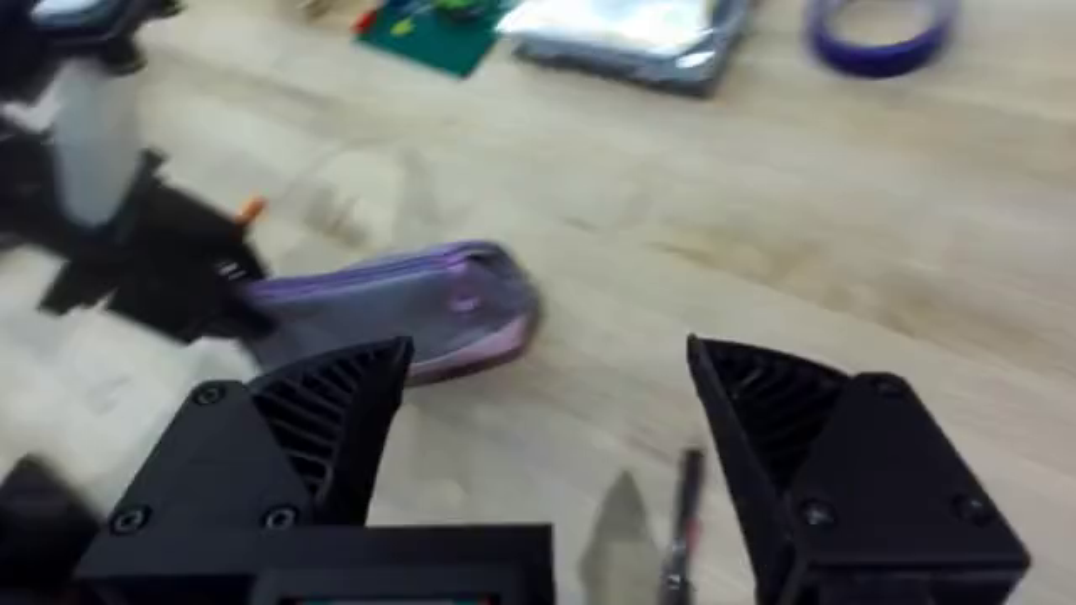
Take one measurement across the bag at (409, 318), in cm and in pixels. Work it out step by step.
Actual size ≈ 21.1 cm
Opposite edges: (249, 350), (536, 294)
Size in pixels = √((536 − 249)² + (350 − 294)²) = 292 px
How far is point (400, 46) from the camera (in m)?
0.630
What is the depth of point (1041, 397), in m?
0.339
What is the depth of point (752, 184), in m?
0.448
